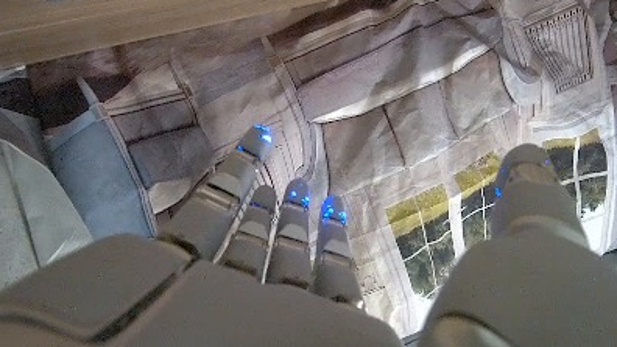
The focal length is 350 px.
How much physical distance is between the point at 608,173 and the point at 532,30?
1.434ft

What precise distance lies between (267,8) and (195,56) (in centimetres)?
16.7

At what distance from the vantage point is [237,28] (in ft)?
2.40

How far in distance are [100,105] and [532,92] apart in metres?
0.99

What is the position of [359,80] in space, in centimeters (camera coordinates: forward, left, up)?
(77.8, -11.4, 18.8)

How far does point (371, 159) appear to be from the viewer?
79.2 centimetres

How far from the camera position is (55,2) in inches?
18.49

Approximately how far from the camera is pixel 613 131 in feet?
3.00

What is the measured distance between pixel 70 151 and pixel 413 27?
0.75m

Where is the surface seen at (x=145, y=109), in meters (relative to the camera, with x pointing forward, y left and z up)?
(0.723, 0.323, 0.115)

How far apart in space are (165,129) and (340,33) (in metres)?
0.41

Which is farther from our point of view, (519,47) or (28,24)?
(519,47)

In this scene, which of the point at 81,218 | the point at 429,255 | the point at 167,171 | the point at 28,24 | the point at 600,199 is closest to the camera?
the point at 28,24

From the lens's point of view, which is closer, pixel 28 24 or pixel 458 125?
pixel 28 24

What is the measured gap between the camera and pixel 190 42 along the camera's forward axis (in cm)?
72.0

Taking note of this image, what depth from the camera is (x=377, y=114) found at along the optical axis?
0.80 metres

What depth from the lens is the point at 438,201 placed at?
79.2cm

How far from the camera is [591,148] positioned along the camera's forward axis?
0.92 m

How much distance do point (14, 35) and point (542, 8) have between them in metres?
1.08

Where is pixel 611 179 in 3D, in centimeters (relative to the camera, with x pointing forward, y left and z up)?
(93.5, -86.0, -1.8)

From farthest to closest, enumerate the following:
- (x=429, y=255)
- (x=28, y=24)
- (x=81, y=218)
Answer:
(x=429, y=255), (x=81, y=218), (x=28, y=24)

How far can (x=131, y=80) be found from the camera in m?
0.72
